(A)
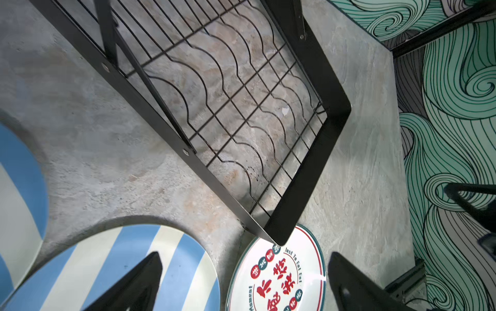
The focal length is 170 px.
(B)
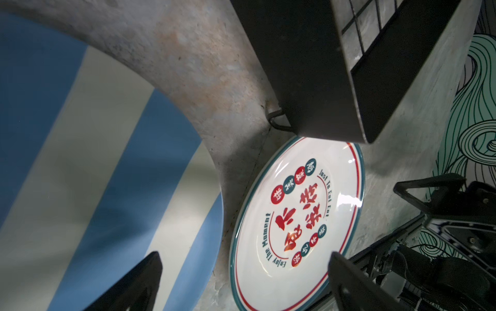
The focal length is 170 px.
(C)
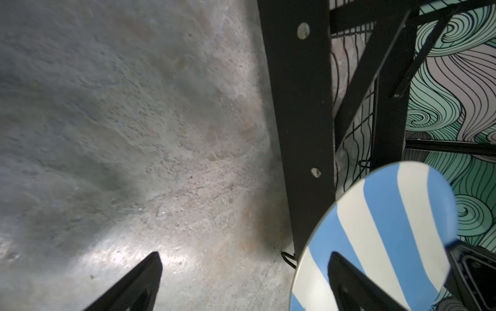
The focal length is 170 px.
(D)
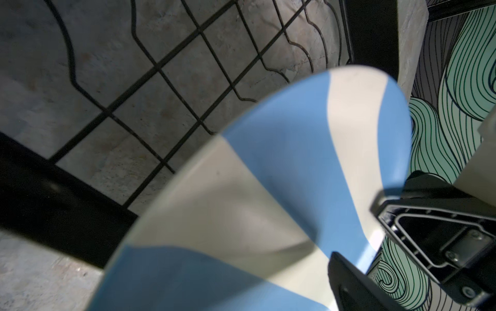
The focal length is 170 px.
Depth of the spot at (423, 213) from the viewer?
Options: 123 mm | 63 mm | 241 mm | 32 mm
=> 123 mm
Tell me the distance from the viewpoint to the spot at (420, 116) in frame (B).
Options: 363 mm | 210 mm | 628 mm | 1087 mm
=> 363 mm
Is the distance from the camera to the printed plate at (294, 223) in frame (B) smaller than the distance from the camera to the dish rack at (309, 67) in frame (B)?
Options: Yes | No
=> No
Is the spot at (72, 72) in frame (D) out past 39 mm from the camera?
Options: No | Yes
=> Yes
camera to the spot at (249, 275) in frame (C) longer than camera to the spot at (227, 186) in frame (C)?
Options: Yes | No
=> Yes
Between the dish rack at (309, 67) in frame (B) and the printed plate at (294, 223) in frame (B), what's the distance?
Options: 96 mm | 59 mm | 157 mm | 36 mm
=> 157 mm
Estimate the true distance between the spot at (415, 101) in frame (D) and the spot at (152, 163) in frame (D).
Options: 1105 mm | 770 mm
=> 770 mm
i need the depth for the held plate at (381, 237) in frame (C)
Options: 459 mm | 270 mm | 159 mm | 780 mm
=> 159 mm
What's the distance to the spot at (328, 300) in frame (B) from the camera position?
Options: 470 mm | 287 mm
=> 287 mm
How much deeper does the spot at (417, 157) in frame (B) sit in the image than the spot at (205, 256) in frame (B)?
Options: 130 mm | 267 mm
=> 267 mm
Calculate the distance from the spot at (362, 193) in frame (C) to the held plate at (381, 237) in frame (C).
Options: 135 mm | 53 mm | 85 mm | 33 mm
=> 53 mm
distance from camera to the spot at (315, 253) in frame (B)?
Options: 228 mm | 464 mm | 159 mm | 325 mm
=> 228 mm
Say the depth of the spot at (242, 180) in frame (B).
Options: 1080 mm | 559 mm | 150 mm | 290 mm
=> 150 mm
